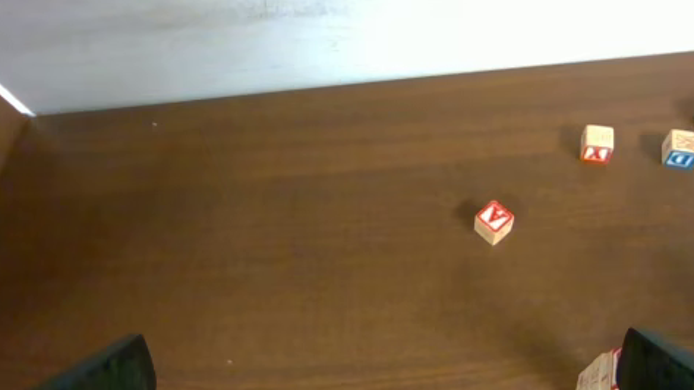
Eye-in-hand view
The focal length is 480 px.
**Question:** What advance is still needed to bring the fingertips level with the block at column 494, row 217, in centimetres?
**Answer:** I'd say 37.1 cm.

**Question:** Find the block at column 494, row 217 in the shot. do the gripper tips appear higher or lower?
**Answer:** In the shot, the gripper tips appear lower than the block at column 494, row 217.

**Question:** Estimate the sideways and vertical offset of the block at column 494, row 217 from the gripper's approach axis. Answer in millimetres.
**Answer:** Move the gripper 111 mm to the right and 178 mm down.

